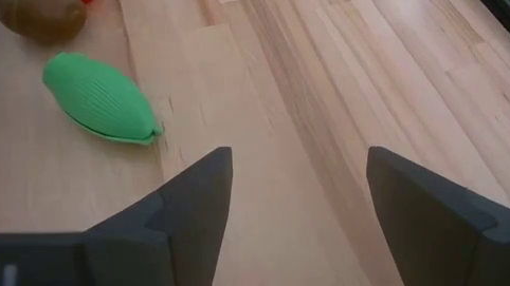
Determine the length of the bumpy green pod. In cm, please. A rough figure will do. Just the number.
9
How about the bumpy green pod, does it exceed 3 cm across?
Yes.
Find the distance between the bumpy green pod and the camera. In cm, please. A rough figure will do. Just the number.
24
